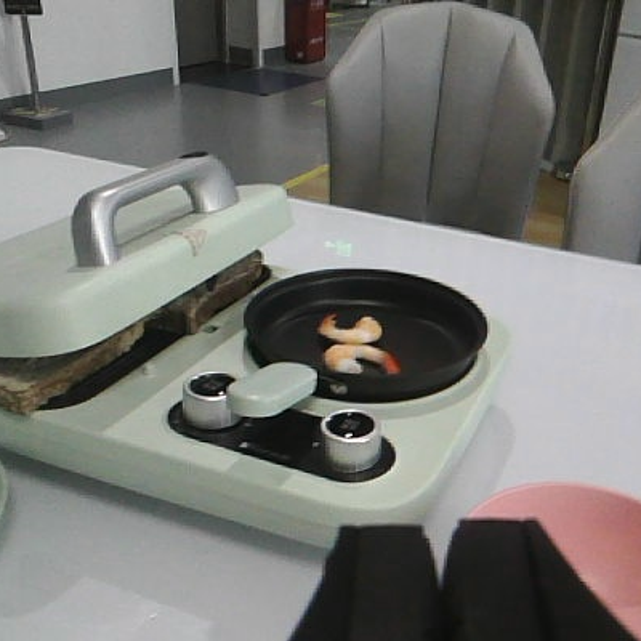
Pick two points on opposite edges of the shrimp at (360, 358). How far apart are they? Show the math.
True size ≈ 4.7 cm
Edge pixels: (324, 357), (396, 360)
Size in pixels = √((396 − 324)² + (360 − 357)²) = 72 px
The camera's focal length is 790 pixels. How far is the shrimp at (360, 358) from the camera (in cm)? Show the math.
Distance from the camera = focal length × true size / size in pixels = 790 × 4.7 / 72 = 51.6 cm
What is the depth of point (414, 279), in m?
0.59
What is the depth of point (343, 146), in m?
1.72
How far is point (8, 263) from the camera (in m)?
0.48
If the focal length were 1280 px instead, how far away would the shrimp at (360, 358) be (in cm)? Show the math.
Distance from the camera = focal length × true size / size in pixels = 1280 × 4.7 / 72 = 83.6 cm
